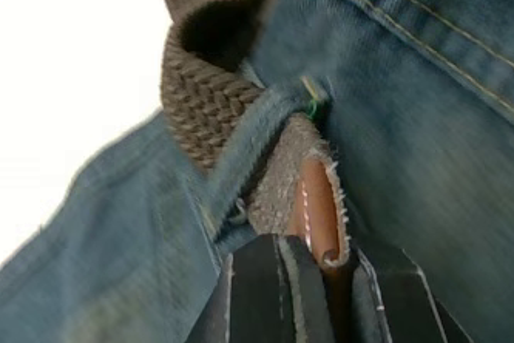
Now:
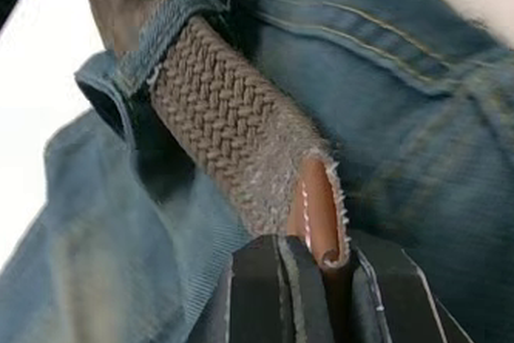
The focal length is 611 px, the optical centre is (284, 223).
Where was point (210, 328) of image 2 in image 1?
on the gripper
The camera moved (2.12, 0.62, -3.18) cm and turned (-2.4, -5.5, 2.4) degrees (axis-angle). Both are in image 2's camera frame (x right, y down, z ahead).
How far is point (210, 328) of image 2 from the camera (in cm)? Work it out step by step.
In image 1: it moves with the camera, so can't triangulate
Estimated depth ≈ 6.9 cm
